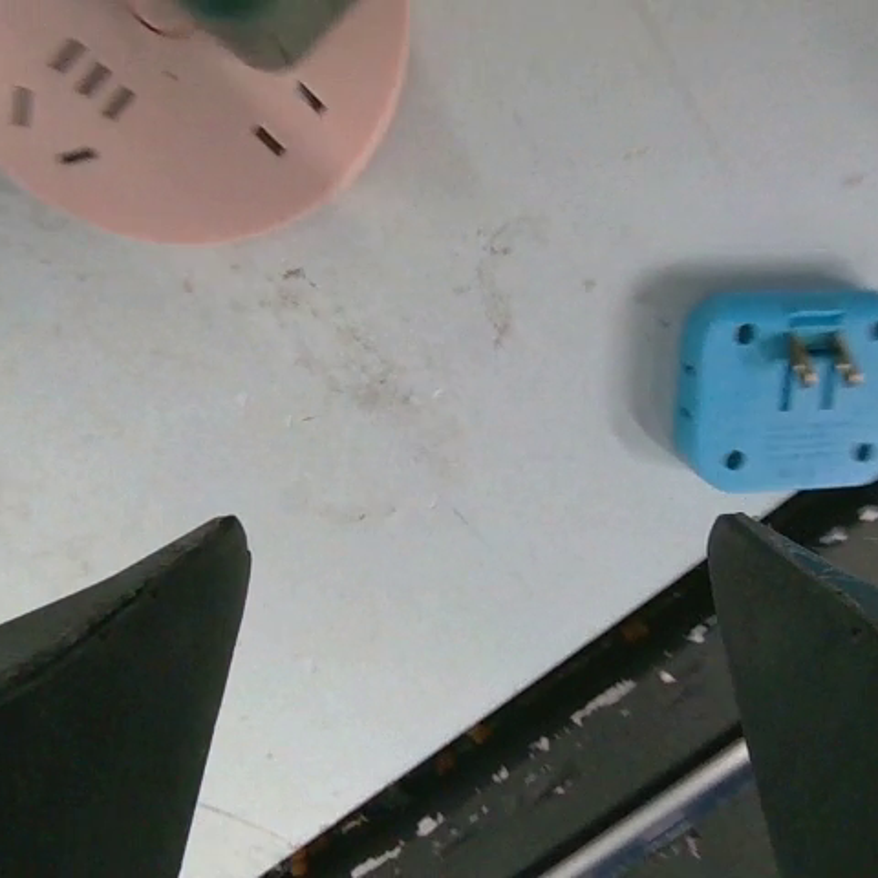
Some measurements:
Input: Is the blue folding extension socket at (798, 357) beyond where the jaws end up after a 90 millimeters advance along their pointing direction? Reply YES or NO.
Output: NO
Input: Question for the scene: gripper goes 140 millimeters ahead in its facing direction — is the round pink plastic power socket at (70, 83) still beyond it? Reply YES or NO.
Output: NO
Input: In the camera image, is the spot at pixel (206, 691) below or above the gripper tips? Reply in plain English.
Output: In the camera image, the spot at pixel (206, 691) is below the gripper tips.
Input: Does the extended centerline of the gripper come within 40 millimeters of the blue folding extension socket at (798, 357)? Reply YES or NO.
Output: NO
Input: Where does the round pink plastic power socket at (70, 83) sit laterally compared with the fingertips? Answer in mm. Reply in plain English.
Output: With respect to the gripper tips, the lateral displacement of the round pink plastic power socket at (70, 83) is 86 millimeters to the left.
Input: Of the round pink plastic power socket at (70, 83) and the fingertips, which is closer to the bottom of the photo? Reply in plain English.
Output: The fingertips are closer to the bottom edge than the round pink plastic power socket at (70, 83).
